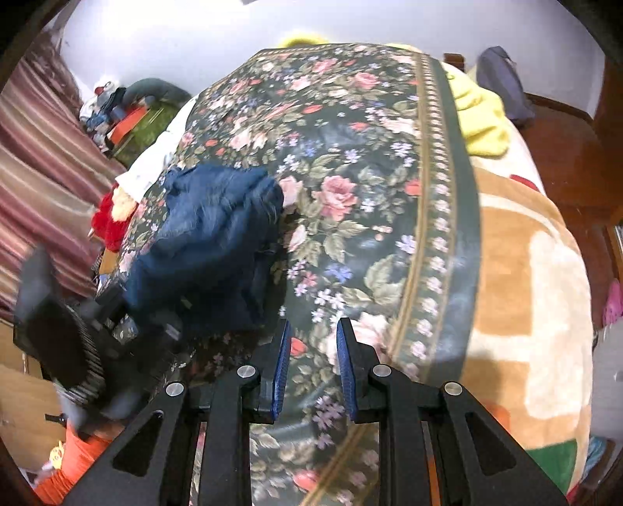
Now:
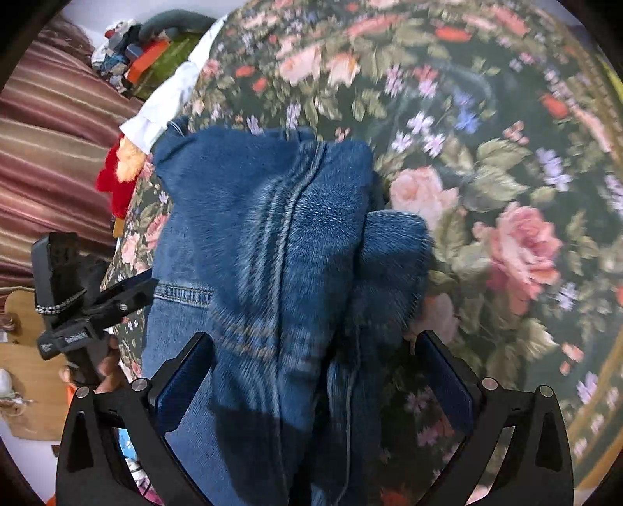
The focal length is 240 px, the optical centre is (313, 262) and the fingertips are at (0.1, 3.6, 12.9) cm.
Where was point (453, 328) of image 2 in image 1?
[305, 235]
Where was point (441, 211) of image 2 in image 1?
[296, 192]
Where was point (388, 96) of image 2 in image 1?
[277, 150]
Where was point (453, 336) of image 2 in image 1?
[305, 238]
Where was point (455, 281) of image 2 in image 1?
[306, 219]
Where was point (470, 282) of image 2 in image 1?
[313, 217]
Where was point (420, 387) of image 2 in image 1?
[293, 265]
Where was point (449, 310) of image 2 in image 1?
[303, 229]
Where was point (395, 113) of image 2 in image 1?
[280, 157]
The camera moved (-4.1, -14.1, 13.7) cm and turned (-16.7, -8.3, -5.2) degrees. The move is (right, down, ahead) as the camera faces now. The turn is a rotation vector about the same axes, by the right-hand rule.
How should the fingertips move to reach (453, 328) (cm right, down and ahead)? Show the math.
In image 1: (305, 235)
Lens distortion: too large to triangulate
Estimated depth ≈ 11.1 cm
Right of the camera ≈ 7.6 cm
Down from the camera ≈ 3.6 cm
From the fingertips = (right, down, depth) - fingertips = (7.6, 3.6, 11.1) - (0.1, 3.6, 12.9) = (7.5, 0.0, -1.8) cm
Would closing now pinch that exact spot? no
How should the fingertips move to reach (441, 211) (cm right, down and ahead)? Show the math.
In image 1: (296, 192)
Lens distortion: large, but it has little effect on this depth
Without the rotation = (296, 192) rotated by (16.7, 8.3, 5.2) degrees = (342, 106)
Parallax in y = 106 - 211 = -105 px
Pixels from centre = 106 - 262 = -156 px
Depth = (focal length * move down - pixels from centre * move ahead) / parallax = (240 * (-14.1) - (-156) * 13.7) / (-105) = (-3384 - (-2137.2)) / (-105) = -1246.8 / (-105) = 11.9 cm
Right of the camera ≈ 7.2 cm
Down from the camera ≈ -2.8 cm
From the fingertips = (right, down, depth) - fingertips = (7.2, -2.8, 11.9) - (0.1, 3.6, 12.9) = (7.1, -6.4, -1.0) cm
Would closing now pinch that exact spot? no
